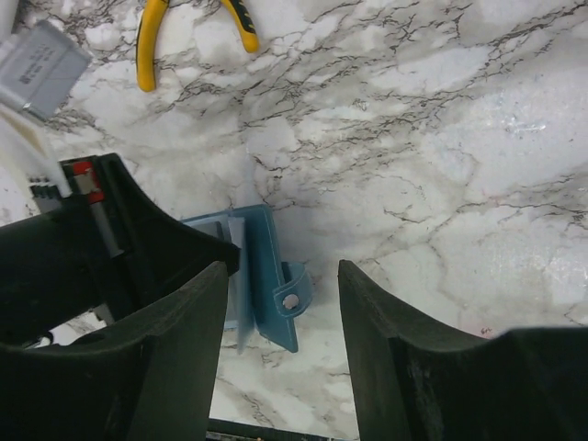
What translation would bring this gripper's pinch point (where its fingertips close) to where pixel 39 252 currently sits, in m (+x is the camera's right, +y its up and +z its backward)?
(-0.112, 0.006, -0.016)

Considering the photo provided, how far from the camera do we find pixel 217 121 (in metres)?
0.299

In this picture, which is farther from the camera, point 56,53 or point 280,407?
point 280,407

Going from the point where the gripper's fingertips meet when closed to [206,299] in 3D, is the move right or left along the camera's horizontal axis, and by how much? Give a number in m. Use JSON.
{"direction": "left", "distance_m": 0.022}

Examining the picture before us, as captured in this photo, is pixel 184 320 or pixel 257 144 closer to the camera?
pixel 184 320

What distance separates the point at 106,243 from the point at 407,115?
20.6 cm

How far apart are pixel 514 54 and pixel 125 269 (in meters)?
0.267

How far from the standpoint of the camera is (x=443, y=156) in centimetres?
24.9

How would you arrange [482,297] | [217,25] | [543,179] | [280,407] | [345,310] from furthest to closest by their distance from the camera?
1. [280,407]
2. [217,25]
3. [482,297]
4. [543,179]
5. [345,310]

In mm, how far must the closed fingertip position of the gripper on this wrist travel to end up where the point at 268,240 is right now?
125

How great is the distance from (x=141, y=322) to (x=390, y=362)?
5.8cm

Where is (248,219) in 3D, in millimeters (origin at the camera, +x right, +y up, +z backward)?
(-38, 3, -290)

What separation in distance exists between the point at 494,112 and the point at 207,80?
218 mm

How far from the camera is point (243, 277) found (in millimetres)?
285

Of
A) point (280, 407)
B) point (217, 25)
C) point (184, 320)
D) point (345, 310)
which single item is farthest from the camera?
point (280, 407)

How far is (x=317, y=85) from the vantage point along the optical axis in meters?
0.269

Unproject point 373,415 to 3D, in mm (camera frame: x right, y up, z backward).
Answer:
(18, -44, -82)

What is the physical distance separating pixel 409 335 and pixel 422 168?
0.666ft

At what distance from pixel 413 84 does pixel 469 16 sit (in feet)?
0.171

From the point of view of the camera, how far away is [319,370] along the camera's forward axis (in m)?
0.306

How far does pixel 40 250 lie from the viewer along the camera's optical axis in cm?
16.5

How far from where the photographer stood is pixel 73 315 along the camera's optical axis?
180 mm

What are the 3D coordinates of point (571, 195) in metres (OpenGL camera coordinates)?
(0.177, 0.017, -0.229)

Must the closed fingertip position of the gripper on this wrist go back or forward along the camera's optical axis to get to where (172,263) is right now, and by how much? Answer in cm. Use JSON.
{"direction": "forward", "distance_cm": 6.7}

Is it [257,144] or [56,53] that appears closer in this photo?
[56,53]

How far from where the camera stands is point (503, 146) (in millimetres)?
237

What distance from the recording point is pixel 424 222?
260 millimetres
